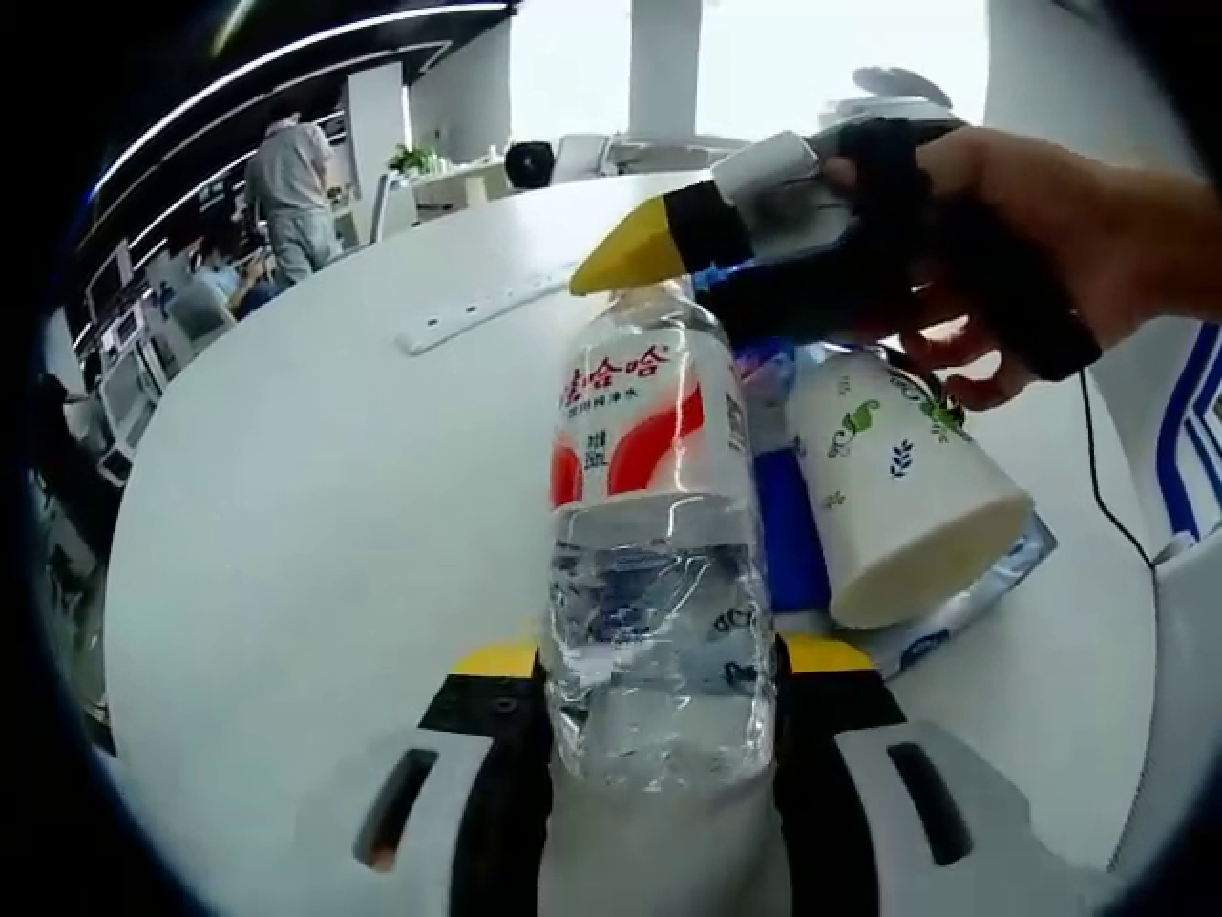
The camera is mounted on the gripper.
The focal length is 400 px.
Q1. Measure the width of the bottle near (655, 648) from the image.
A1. 50 millimetres

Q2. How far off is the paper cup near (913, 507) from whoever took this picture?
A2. 78 millimetres

